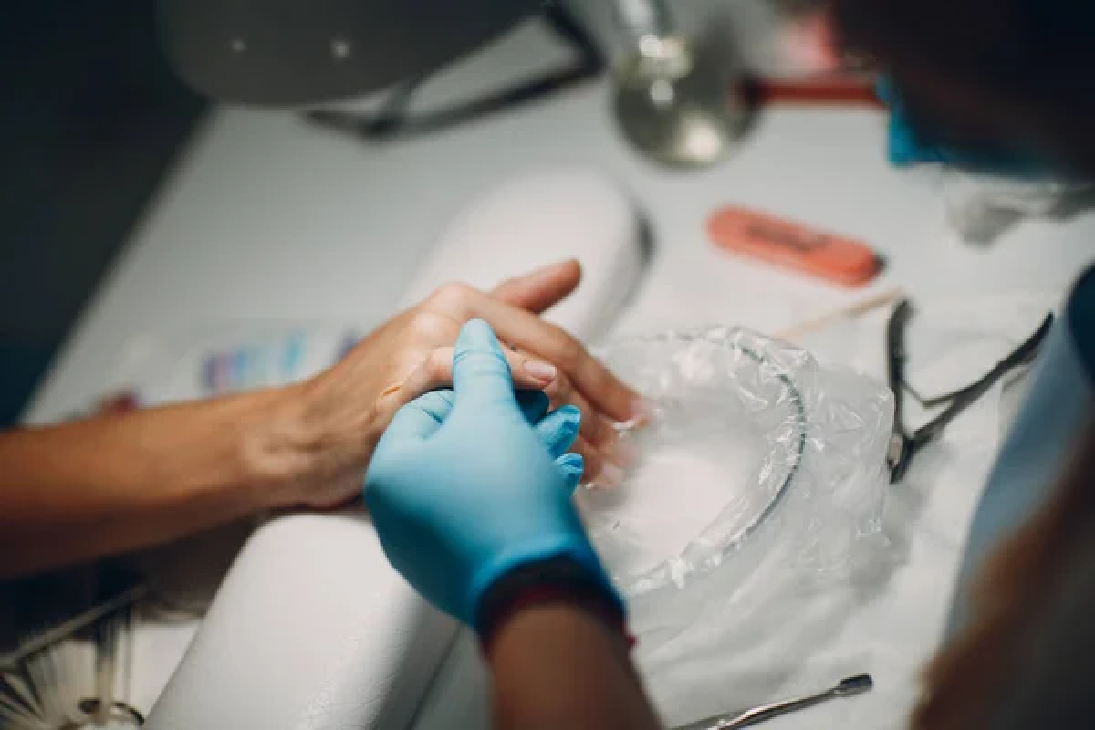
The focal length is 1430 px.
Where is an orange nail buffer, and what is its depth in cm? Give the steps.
Position in the image: (794, 245)
Endpoints: (709, 221), (880, 269)
Apparent size = sqrt((880 - 709)^2 + (269 - 221)^2) = 178 px
Real size ≈ 10.5 cm
Depth = focal length * real size / apparent size = 1430 * 10.5 / 178 = 84.4 cm
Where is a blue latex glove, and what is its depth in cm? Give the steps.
Position in the image: (475, 484)
Endpoints: (468, 623), (486, 323)
Apparent size = sqrt((486 - 468)^2 + (623 - 323)^2) = 301 px
Real size ≈ 13.1 cm
Depth = focal length * real size / apparent size = 1430 * 13.1 / 301 = 62.2 cm
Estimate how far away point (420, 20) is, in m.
0.678
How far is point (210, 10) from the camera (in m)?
0.684
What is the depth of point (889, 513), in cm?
68.9
